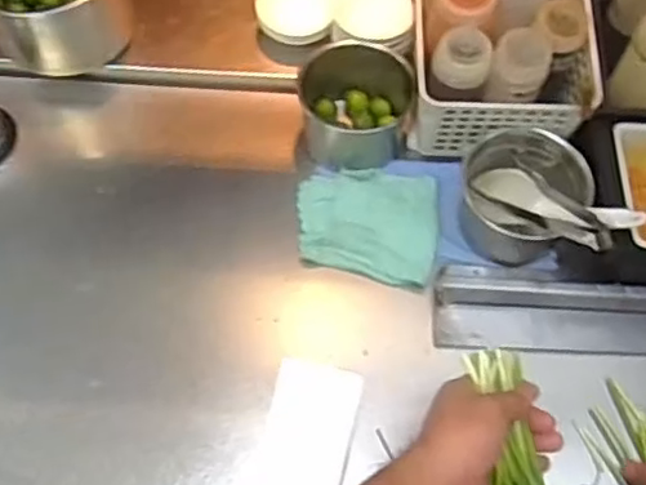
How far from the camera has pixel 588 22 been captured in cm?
74.6

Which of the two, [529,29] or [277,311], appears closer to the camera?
[529,29]

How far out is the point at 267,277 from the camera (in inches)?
30.56

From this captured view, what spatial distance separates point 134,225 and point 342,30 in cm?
30.0

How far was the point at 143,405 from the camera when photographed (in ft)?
2.345

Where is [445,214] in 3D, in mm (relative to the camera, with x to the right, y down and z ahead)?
(126, -29, 801)

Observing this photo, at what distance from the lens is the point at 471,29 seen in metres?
0.680

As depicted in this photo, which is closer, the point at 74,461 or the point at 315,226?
the point at 74,461

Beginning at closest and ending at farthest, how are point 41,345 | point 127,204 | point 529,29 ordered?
point 529,29, point 41,345, point 127,204

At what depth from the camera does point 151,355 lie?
0.739m

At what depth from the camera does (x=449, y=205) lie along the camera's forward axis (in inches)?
31.70

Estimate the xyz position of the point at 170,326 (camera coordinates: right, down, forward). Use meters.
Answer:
(-0.148, 0.082, 0.754)

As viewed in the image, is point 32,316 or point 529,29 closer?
point 529,29

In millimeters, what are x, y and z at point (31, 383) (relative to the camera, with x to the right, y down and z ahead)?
(-271, 131, 721)

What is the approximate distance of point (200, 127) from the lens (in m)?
0.859

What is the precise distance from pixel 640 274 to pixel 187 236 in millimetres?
446

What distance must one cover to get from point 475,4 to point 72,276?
46.2 centimetres

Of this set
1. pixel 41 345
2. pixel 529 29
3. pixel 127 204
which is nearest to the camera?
pixel 529 29

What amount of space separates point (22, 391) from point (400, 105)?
1.528 ft

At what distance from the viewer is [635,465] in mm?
668

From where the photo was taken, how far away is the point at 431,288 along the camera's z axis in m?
0.757

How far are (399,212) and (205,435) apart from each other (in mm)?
287

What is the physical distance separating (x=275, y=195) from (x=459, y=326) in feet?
0.785
